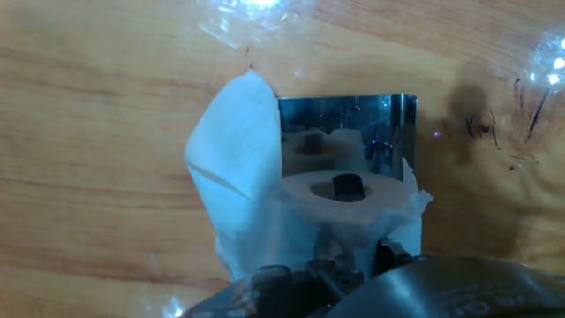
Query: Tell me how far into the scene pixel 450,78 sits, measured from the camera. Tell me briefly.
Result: The z-distance from the camera to pixel 450,78 is 29.2 centimeters.
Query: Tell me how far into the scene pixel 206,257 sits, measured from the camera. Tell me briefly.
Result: The z-distance from the camera to pixel 206,257 is 32.9 centimeters.
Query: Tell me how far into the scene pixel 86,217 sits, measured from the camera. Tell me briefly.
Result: The z-distance from the camera to pixel 86,217 is 31.7 centimeters.
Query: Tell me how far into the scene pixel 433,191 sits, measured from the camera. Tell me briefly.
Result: The z-distance from the camera to pixel 433,191 is 31.6 centimeters.
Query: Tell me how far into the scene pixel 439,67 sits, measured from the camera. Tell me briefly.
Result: The z-distance from the camera to pixel 439,67 is 28.9 centimeters.
